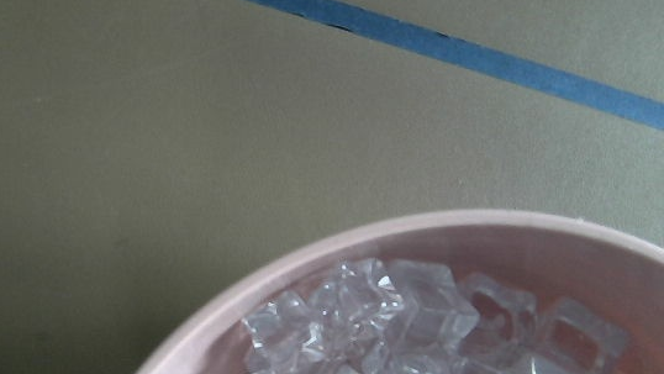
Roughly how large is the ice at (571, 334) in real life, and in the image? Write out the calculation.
Real size ≈ 2.7 cm
Edge pixels: (542, 316), (615, 362)
Apparent size = √((615 - 542)² + (362 - 316)²) = 86 px
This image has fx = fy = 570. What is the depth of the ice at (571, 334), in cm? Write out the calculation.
Depth = focal length · real size / apparent size = 570 · 2.7 / 86 = 17.9 cm
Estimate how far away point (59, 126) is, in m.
0.22
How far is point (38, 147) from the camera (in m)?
0.22
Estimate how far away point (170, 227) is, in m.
0.22
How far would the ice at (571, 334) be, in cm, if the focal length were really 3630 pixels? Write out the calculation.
Depth = focal length · real size / apparent size = 3630 · 2.7 / 86 = 114.0 cm
